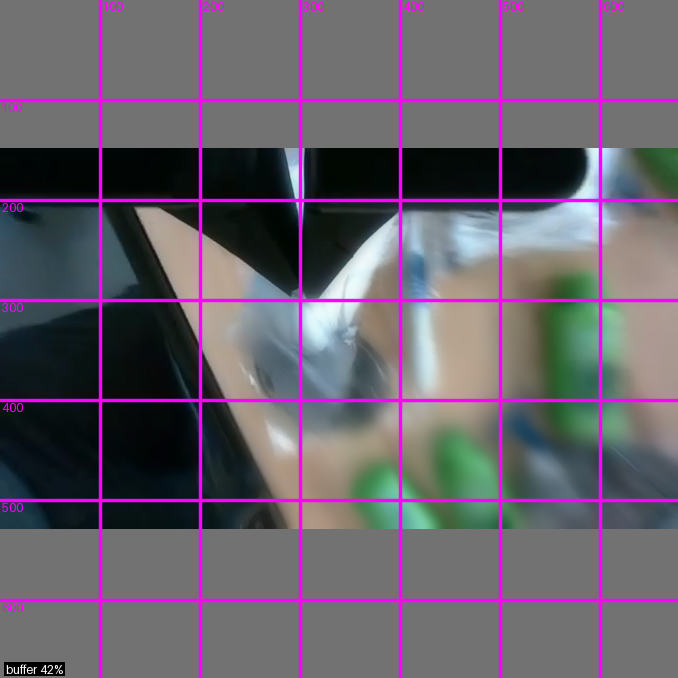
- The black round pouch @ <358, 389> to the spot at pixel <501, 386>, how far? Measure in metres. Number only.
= 0.091
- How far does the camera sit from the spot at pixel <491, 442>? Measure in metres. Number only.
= 0.222
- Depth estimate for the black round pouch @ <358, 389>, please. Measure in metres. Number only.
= 0.225
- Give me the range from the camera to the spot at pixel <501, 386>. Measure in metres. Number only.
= 0.218
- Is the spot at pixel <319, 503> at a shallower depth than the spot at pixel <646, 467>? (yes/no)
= no
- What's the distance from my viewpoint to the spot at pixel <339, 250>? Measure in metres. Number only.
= 0.072
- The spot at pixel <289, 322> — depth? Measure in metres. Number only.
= 0.221
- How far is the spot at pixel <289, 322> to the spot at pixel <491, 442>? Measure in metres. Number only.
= 0.152
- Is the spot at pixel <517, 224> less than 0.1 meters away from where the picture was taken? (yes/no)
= no
